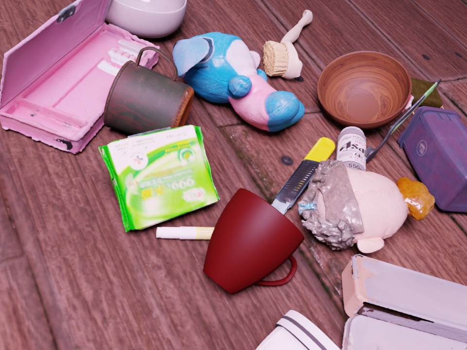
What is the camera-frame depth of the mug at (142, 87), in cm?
53.5
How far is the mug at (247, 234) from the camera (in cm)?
46.3
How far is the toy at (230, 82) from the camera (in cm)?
63.7
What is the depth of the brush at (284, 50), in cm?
81.9
